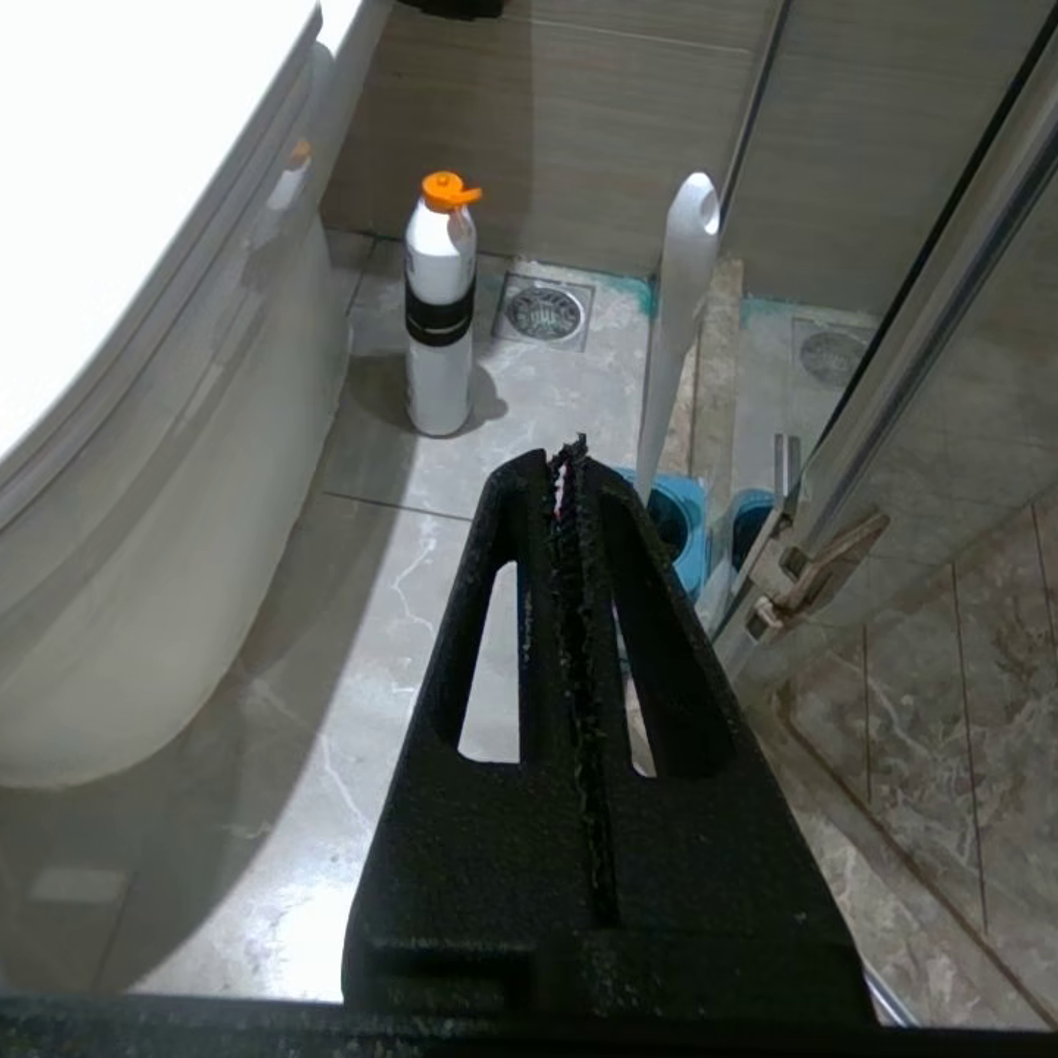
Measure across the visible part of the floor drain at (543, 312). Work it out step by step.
Real size ≈ 8.1 cm
Edge pixels: (507, 304), (581, 322)
Size in the image = √((581 − 507)² + (322 − 304)²) = 76 px
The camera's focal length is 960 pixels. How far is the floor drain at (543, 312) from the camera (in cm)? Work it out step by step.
Depth = focal length × real size / size in the image = 960 × 8.1 / 76 = 102.3 cm
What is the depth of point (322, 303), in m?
0.850
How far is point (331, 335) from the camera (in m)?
0.890
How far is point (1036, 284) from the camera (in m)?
0.330
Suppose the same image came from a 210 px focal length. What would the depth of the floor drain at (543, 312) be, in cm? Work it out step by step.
Depth = focal length × real size / size in the image = 210 × 8.1 / 76 = 22.4 cm
